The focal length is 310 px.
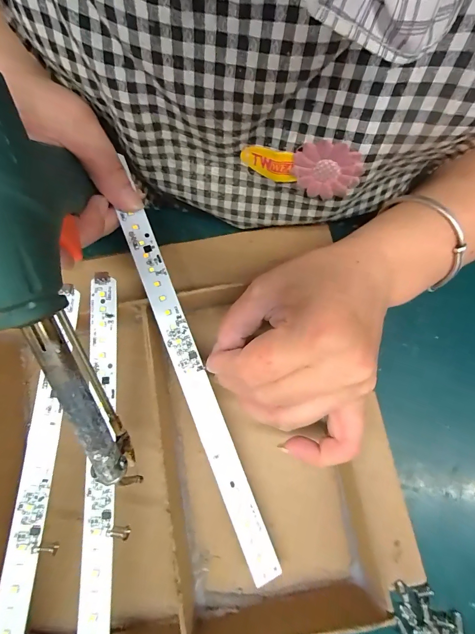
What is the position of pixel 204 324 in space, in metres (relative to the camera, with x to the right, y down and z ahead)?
(-0.025, 0.006, 0.237)

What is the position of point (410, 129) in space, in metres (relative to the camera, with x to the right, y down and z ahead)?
(0.084, -0.091, 0.149)

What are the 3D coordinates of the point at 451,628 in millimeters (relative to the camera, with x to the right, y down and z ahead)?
(129, 188, 186)

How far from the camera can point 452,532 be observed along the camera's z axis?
0.663 feet

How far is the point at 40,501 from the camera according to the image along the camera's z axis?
7.07 inches

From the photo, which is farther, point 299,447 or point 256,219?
point 256,219

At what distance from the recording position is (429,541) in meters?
0.201

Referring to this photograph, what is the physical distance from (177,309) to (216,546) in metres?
0.157

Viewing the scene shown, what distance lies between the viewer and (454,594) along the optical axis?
7.63 inches

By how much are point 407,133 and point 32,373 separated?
0.931 ft

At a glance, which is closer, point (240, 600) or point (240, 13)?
point (240, 13)

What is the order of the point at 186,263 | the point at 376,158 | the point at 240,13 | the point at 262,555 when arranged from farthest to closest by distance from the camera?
the point at 186,263 > the point at 262,555 > the point at 376,158 > the point at 240,13

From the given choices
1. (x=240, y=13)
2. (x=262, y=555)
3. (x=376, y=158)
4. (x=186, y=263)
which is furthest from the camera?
(x=186, y=263)

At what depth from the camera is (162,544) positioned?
19.8 centimetres

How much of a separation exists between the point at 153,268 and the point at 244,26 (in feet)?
0.426

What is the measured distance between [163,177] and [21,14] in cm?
10.1

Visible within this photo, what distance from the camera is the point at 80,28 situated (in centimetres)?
14.6

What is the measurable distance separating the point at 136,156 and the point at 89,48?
0.056m

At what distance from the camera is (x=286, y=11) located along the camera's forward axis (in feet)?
0.414

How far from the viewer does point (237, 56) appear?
142 mm

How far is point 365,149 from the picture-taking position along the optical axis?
0.162m

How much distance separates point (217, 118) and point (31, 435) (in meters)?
0.211

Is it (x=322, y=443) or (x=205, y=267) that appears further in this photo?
(x=205, y=267)
